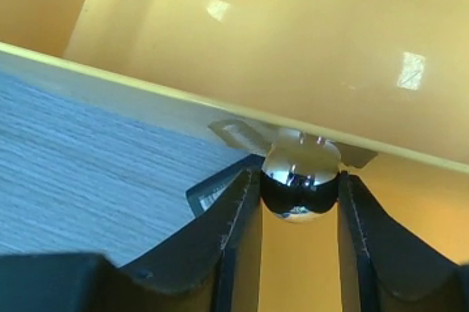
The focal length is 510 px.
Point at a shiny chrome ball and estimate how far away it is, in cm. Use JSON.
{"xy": [299, 180], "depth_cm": 13.5}
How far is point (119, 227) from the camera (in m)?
0.280
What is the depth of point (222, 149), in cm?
28.6
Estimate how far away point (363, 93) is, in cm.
19.6
